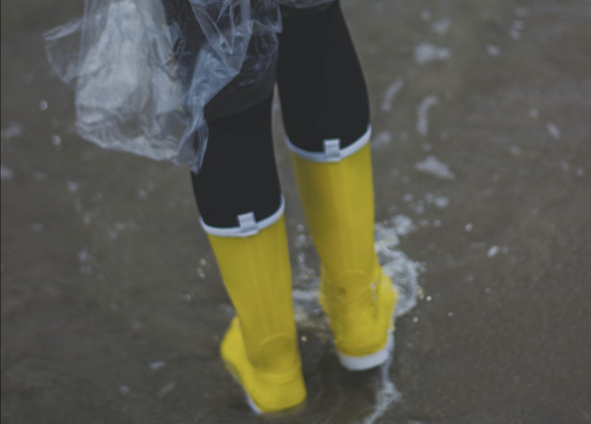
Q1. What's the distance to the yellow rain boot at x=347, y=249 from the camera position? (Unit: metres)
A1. The photo places the yellow rain boot at x=347, y=249 at a depth of 1.64m.

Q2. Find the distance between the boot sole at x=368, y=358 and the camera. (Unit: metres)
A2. Looking through the camera, the boot sole at x=368, y=358 is about 1.71m away.

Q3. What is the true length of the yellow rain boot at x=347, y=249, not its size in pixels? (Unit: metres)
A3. From one end to the other, the yellow rain boot at x=347, y=249 is roughly 0.34m.

